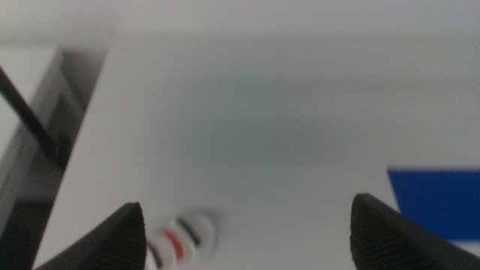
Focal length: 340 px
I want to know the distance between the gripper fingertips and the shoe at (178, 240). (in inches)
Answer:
9.8
